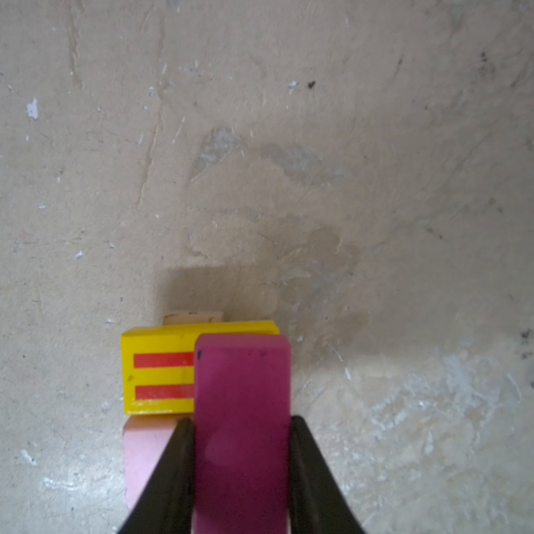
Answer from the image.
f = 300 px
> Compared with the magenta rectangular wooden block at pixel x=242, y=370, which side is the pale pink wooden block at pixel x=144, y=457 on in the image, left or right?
left
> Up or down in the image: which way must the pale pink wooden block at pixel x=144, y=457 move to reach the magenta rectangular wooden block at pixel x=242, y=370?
up
